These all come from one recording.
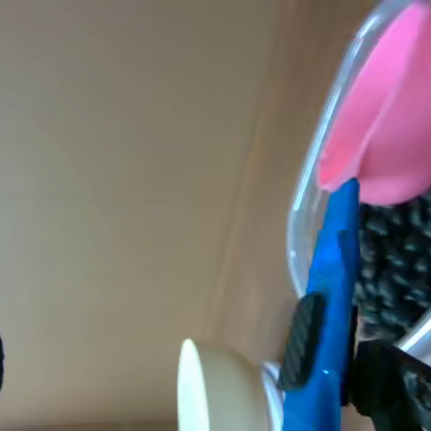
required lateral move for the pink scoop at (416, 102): Right
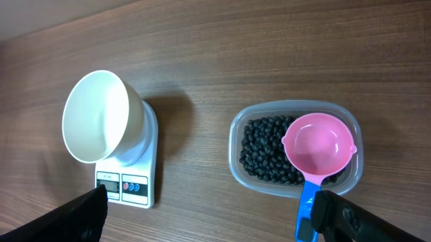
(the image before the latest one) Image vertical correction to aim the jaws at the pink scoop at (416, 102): Up
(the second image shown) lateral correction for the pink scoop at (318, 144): Right
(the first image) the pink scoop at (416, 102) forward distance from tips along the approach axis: 6.0 cm
